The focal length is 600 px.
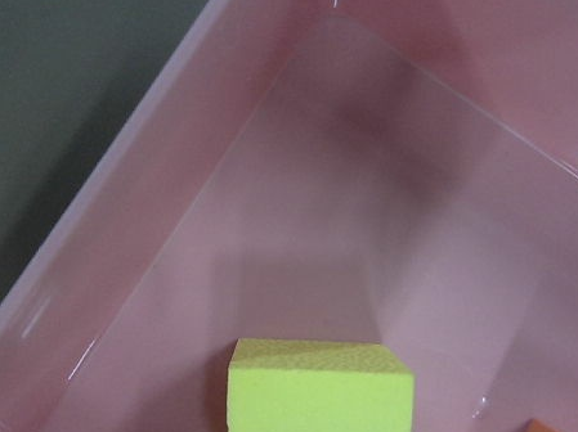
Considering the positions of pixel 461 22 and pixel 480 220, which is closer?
pixel 461 22

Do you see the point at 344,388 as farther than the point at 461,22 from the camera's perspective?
No

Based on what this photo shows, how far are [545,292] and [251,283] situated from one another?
12.9 centimetres

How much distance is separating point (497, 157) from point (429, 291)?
0.067 m

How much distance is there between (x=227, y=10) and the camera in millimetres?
167

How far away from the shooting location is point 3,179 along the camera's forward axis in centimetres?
25.5

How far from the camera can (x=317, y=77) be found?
25.9 centimetres

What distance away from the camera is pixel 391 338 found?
0.833ft

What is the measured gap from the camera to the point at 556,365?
25.5 cm

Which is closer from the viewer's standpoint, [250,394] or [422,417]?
[250,394]

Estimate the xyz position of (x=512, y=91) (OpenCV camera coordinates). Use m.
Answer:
(0.088, -0.049, 0.232)

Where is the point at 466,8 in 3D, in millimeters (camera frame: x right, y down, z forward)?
(61, -71, 204)

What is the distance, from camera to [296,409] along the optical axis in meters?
0.189

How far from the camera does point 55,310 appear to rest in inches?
7.25

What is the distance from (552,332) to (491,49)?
0.127 metres

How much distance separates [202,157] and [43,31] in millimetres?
94

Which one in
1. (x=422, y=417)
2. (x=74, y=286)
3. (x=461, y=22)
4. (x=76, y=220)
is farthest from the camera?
(x=422, y=417)

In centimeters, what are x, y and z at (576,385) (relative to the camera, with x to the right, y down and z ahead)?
(12.7, 7.5, 25.5)

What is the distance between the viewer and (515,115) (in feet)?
0.812

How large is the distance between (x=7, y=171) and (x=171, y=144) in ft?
0.340

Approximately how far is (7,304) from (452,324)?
0.175 meters

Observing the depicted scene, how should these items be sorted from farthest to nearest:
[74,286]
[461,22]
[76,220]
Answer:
[461,22] > [74,286] > [76,220]

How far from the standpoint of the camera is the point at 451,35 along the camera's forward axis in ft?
0.737
